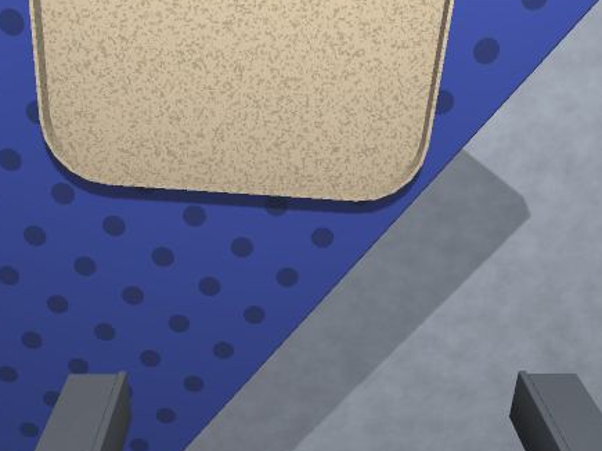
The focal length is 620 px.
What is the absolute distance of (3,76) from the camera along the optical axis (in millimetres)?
417

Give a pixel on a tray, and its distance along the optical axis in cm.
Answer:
[238,20], 40.3 cm

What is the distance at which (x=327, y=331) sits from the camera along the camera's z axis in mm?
1415

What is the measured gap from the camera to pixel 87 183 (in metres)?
0.453

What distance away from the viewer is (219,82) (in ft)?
1.379

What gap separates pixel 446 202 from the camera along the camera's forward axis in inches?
50.53

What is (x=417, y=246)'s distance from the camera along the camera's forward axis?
132.6 cm
